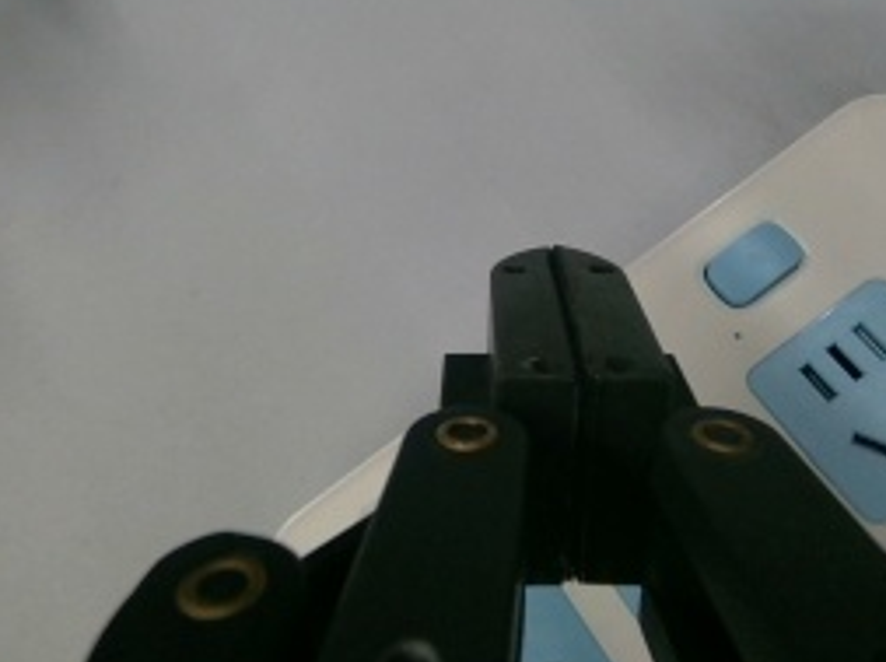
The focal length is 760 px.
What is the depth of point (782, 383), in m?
0.143
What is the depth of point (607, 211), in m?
0.195
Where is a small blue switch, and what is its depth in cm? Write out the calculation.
Pixel: (758, 260)
Endpoints: (715, 292), (791, 236)
Apparent size = sqrt((791 - 715)^2 + (292 - 236)^2) = 94 px
Real size ≈ 1.9 cm
Distance = focal length * real size / apparent size = 760 * 1.9 / 94 = 15.4 cm
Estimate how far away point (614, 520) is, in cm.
7.6
